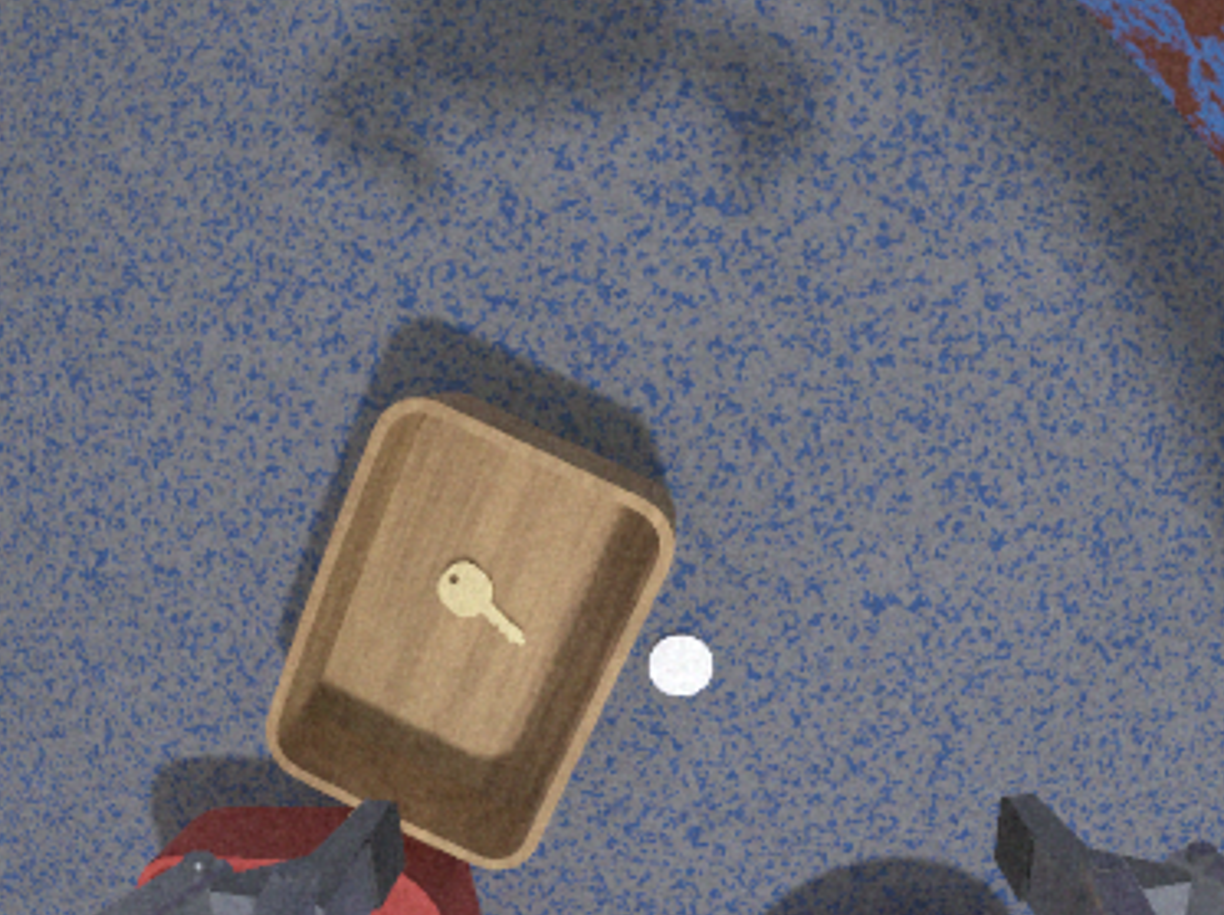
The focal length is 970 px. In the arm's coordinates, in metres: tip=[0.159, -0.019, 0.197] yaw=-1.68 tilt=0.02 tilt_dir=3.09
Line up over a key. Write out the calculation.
Key: pixel (474, 598)
Going straight down, the gripper lands at: (696, 556)
Offset right in the image ≈ -0.085 m
Offset up in the image ≈ -0.015 m
Image right, in the arm's axes = (cos(yaw), sin(yaw)) = (cos(-1.68), sin(-1.68)) = (-0.109, -0.994)
Image up, in the arm's axes = (-sin(yaw), cos(yaw)) = (0.994, -0.109)
Move = offset right × image right + offset up × image up = -0.085 × (-0.109, -0.994) + (-0.015) × (0.994, -0.109) = (-0.006, 0.086) m
Target = tip + move = (0.159, -0.019) + (-0.006, 0.086) = (0.153, 0.067) m
Distance to move = √((-0.006)² + 0.086²) = 0.086 m
Lined up to begin with (within 0.02 m)? 0.086 ≥ 0.02, so no
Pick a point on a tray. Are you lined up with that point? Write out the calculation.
Tray: pixel (447, 673)
Going straight down, the gripper lands at: (696, 556)
Offset right in the image ≈ -0.097 m
Offset up in the image ≈ -0.047 m
Image right, in the arm's axes = (cos(yaw), sin(yaw)) = (cos(-1.68), sin(-1.68)) = (-0.109, -0.994)
Image up, in the arm's axes = (-sin(yaw), cos(yaw)) = (0.994, -0.109)
Move = offset right × image right + offset up × image up = -0.097 × (-0.109, -0.994) + (-0.047) × (0.994, -0.109) = (-0.036, 0.102) m
Target = tip + move = (0.159, -0.019) + (-0.036, 0.102) = (0.123, 0.083) m
Distance to move = √((-0.036)² + 0.102²) = 0.108 m
Lined up (within 0.02 m)? 0.108 ≥ 0.02, so no
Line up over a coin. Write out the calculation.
Coin: pixel (680, 664)
Going straight down, the gripper lands at: (696, 556)
Offset right in the image ≈ -0.005 m
Offset up in the image ≈ -0.042 m
Image right, in the arm's axes = (cos(yaw), sin(yaw)) = (cos(-1.68), sin(-1.68)) = (-0.109, -0.994)
Image up, in the arm's axes = (-sin(yaw), cos(yaw)) = (0.994, -0.109)
Move = offset right × image right + offset up × image up = -0.005 × (-0.109, -0.994) + (-0.042) × (0.994, -0.109) = (-0.041, 0.010) m
Target = tip + move = (0.159, -0.019) + (-0.041, 0.010) = (0.118, -0.009) m
Distance to move = √((-0.041)² + 0.010²) = 0.042 m
Lined up to begin with (within 0.02 m)? 0.042 ≥ 0.02, so no
